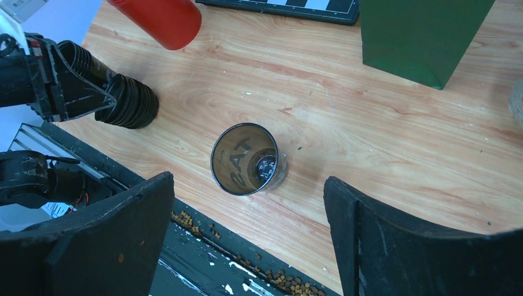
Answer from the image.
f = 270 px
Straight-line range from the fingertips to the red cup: 42.9 cm.
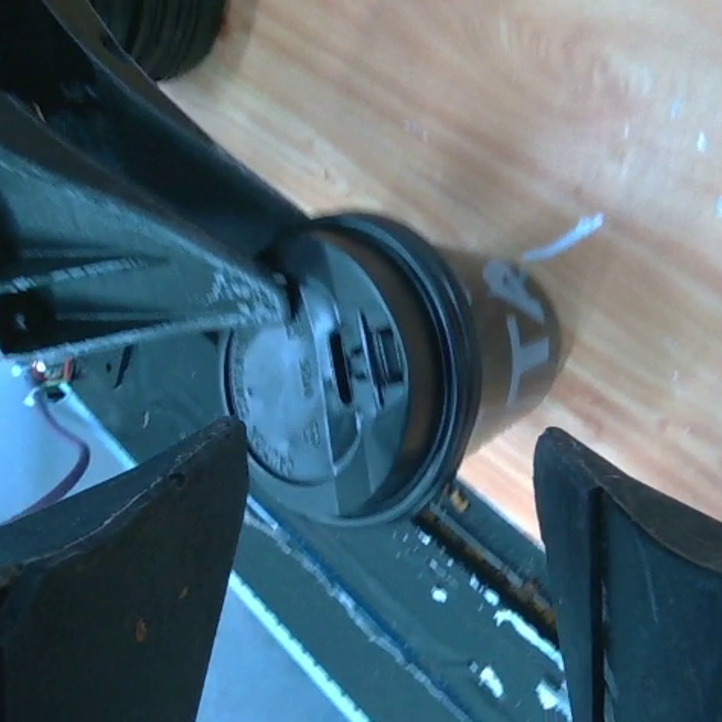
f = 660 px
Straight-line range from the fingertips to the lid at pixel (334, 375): 3.0 cm.
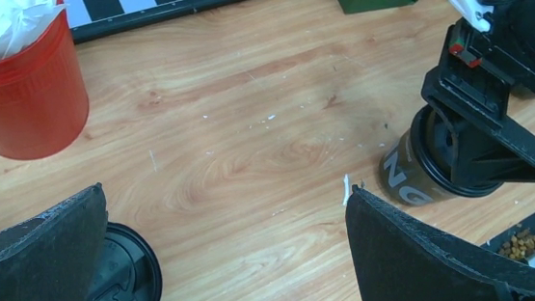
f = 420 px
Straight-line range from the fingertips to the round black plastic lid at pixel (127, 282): 18.6 cm.
